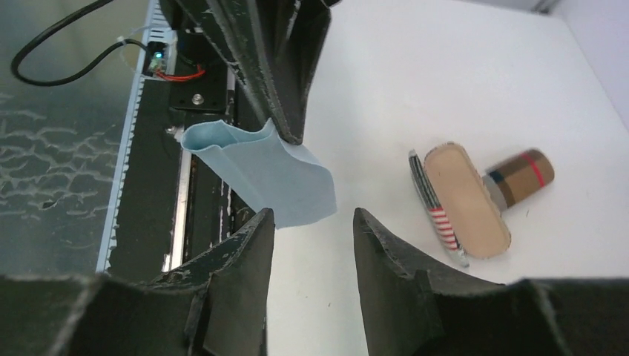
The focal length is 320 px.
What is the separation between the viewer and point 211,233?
354 mm

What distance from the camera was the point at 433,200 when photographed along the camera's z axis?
15.00 inches

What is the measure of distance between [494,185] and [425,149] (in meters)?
0.106

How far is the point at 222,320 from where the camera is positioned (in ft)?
0.210

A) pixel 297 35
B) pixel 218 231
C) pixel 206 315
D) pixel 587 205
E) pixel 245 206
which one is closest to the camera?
pixel 206 315

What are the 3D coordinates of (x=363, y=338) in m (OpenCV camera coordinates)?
(0.049, 0.174, 0.343)

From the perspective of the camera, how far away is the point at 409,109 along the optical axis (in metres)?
0.504

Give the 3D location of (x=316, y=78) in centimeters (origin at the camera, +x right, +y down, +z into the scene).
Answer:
(-0.2, -15.3, 48.8)

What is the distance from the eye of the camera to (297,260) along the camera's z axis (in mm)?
364

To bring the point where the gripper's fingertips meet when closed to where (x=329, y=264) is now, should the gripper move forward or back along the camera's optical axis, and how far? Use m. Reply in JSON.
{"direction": "forward", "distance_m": 0.221}

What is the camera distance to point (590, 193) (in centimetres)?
51.5

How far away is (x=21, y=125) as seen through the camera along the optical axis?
35.5cm

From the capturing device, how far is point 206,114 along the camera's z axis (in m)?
0.414

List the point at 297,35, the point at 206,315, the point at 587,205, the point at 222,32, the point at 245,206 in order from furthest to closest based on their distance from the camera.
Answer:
the point at 587,205 > the point at 245,206 > the point at 297,35 > the point at 222,32 > the point at 206,315

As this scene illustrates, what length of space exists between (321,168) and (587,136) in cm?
64.9

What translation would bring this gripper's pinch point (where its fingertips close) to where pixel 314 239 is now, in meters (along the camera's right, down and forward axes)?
(-0.002, 0.056, 0.230)

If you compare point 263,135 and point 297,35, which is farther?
point 297,35

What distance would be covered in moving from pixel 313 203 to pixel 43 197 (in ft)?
1.054

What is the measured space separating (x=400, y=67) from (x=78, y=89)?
0.467 m

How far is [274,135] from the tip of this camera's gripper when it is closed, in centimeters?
4.1

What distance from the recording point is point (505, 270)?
41.8 centimetres

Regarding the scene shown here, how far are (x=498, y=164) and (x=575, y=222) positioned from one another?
15.7cm

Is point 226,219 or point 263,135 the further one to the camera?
point 226,219

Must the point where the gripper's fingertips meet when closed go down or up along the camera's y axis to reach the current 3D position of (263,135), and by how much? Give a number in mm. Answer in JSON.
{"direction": "up", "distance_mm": 37}

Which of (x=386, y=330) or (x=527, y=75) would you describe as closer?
(x=386, y=330)

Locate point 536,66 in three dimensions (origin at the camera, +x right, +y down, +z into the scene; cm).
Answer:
(43.9, -22.4, 63.1)

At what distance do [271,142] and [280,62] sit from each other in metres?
0.038
